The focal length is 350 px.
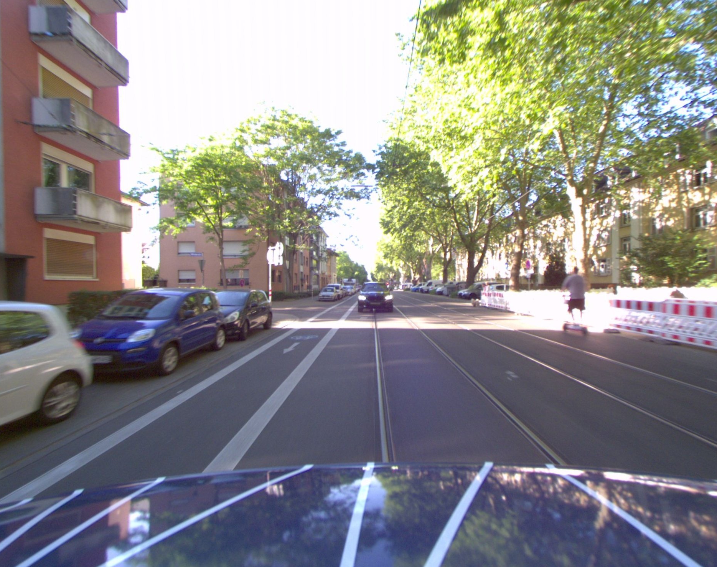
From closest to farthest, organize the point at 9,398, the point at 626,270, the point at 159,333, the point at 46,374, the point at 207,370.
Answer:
the point at 9,398, the point at 46,374, the point at 159,333, the point at 207,370, the point at 626,270

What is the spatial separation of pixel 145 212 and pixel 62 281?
13.1m

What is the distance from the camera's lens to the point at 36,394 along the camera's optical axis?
3.99m

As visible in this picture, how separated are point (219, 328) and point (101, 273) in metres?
8.35

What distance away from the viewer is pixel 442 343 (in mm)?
9837

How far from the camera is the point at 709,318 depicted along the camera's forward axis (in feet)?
23.8

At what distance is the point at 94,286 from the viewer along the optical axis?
13.5 metres

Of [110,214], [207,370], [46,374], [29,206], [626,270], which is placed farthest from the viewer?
[626,270]

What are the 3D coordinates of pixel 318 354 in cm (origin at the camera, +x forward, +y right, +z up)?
(857, -94, -173)

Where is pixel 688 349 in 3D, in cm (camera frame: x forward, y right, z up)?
(775, 762, -151)

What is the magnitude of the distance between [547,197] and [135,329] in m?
35.7

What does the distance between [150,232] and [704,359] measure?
30.6 metres

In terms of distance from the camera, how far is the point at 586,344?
928cm

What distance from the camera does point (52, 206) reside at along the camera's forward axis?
11.1m

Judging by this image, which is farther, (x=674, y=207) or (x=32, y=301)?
(x=674, y=207)

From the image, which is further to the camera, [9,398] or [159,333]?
[159,333]

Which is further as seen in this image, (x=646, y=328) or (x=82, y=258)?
(x=82, y=258)

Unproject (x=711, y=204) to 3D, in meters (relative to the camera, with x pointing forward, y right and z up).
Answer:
(22.61, 23.76, 5.29)

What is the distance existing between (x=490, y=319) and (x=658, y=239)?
15.8 m

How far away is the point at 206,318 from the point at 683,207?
32.6 metres

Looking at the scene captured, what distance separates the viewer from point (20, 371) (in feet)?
12.7

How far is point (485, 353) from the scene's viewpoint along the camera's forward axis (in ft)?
27.1

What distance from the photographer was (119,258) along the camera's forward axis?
14743mm
